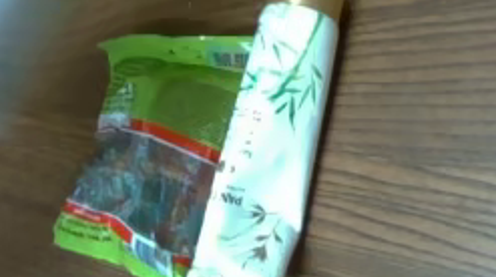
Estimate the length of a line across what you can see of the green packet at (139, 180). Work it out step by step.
Actual size ~ 16.1 cm
Endpoints: (118, 263), (177, 38)
Size in pixels = sqrt((177 - 118)**2 + (263 - 38)**2) = 233 px
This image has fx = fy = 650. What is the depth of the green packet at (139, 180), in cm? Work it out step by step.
Depth = focal length * actual size / size in pixels = 650 * 16.1 / 233 = 44.9 cm
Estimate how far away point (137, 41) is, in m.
0.471
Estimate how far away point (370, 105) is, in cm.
40.0
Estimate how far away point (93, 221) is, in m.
0.461
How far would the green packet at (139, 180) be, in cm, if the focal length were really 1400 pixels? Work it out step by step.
Depth = focal length * actual size / size in pixels = 1400 * 16.1 / 233 = 96.7 cm
